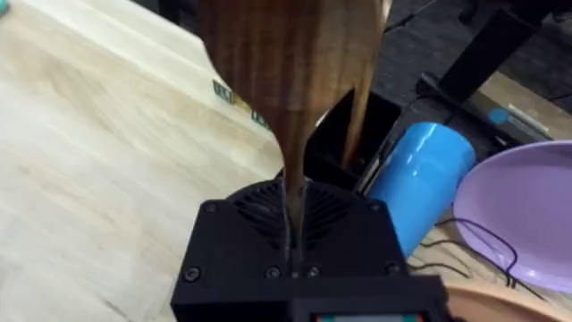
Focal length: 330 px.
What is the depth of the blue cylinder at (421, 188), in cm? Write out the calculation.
True size ≈ 7.2 cm
Opposite edges: (383, 164), (449, 206)
Size in pixels = √((449 - 383)² + (206 - 164)²) = 78 px
Distance = focal length · true size / size in pixels = 330 · 7.2 / 78 = 30.5 cm
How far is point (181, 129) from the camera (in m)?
0.389
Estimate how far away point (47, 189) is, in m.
0.338
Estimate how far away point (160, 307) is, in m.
0.304
